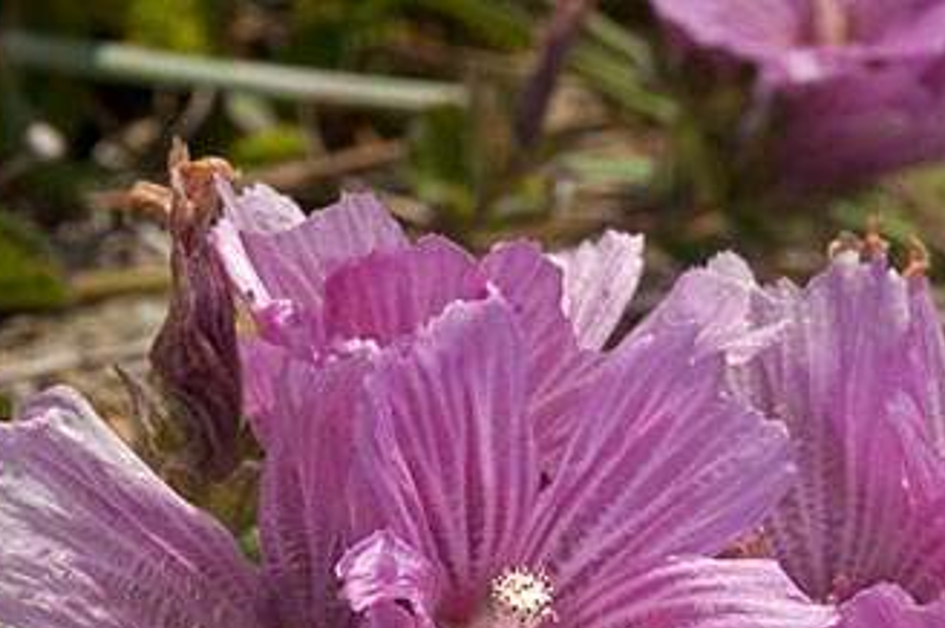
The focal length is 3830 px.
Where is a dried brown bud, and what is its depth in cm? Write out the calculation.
Position in the image: (197, 321)
Edges: (180, 142), (208, 479)
Apparent size = √((208 - 180)² + (479 - 142)²) = 338 px
True size ≈ 2.3 cm
Distance from the camera = focal length × true size / apparent size = 3830 × 2.3 / 338 = 26.1 cm
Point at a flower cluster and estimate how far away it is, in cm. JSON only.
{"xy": [692, 603], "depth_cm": 25.2}
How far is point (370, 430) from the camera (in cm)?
24.5
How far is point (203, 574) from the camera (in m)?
0.257
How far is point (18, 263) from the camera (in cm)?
34.3
